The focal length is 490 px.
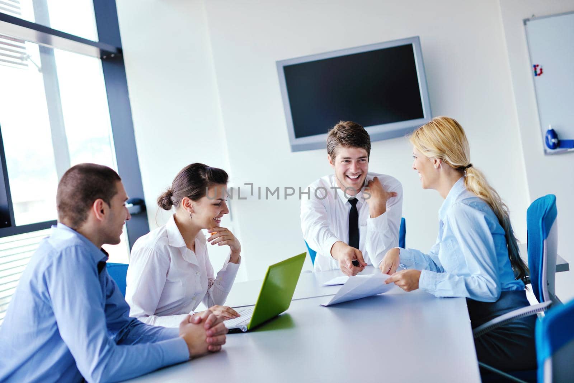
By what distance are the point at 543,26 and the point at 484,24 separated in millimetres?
408

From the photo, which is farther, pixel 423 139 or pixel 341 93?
pixel 341 93

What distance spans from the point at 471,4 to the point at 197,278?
10.0 ft

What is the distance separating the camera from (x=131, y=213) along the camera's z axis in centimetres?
439

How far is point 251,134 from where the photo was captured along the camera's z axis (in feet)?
13.6

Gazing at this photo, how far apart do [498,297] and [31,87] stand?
11.5 ft

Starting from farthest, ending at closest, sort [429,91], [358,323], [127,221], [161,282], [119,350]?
1. [127,221]
2. [429,91]
3. [161,282]
4. [358,323]
5. [119,350]

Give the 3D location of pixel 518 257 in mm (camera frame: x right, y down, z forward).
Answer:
(898, 255, 1896)

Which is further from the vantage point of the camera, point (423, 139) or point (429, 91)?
point (429, 91)

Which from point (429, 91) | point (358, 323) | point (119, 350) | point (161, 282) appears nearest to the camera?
point (119, 350)

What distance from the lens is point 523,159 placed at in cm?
372

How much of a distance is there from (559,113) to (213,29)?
281 centimetres

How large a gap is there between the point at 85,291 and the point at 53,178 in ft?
9.51

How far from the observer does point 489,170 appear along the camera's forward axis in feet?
12.5

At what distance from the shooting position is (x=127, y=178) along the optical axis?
4.49 m

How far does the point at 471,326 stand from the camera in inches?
68.1

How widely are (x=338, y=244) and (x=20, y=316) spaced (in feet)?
4.58

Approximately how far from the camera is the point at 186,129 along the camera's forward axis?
4.39 m

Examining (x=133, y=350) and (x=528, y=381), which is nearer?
(x=133, y=350)

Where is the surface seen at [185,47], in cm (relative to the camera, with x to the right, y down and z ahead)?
(-90, -128, 435)

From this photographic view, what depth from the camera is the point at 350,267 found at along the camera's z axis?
6.99ft

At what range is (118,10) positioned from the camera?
4422mm

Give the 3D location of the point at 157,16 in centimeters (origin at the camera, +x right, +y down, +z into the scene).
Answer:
(-116, -157, 437)
